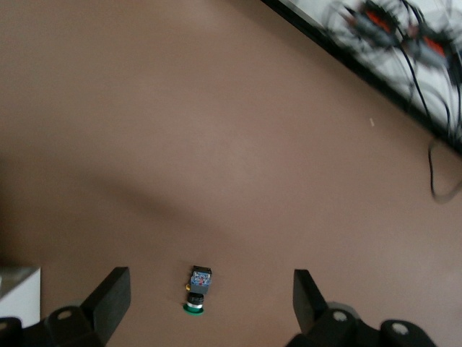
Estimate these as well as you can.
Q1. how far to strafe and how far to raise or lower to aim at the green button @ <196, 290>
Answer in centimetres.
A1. left by 5.0, down by 18.1

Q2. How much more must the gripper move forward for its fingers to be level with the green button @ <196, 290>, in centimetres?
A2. 30.9

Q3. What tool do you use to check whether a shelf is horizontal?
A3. A spirit level

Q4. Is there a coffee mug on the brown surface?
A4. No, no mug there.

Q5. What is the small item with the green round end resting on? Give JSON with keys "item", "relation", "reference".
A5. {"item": "small item with green round end", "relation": "on", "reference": "brown surface"}

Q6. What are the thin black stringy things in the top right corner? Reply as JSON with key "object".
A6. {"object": "cables"}

